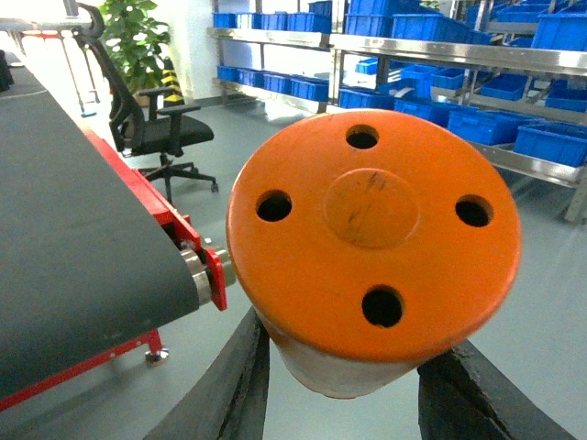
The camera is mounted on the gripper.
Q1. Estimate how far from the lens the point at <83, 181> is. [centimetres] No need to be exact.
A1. 70 centimetres

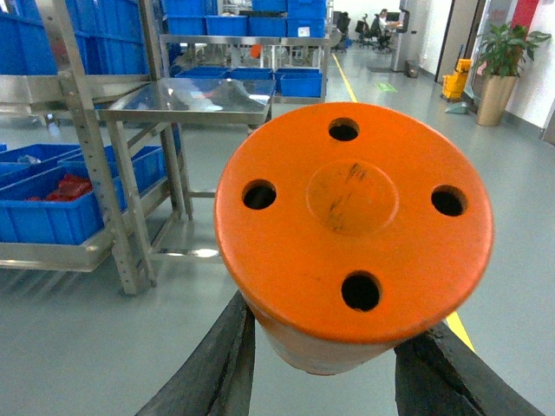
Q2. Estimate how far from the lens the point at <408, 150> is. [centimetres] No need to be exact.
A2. 7 centimetres

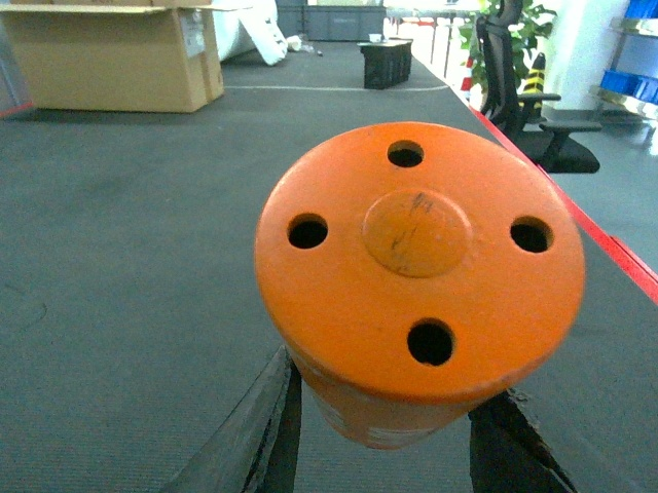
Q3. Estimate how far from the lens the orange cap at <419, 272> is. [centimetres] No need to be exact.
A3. 6 centimetres

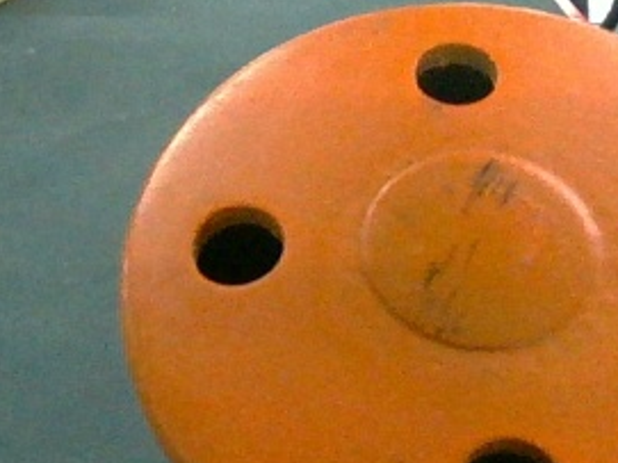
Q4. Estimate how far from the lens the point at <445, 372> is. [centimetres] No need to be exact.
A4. 6 centimetres

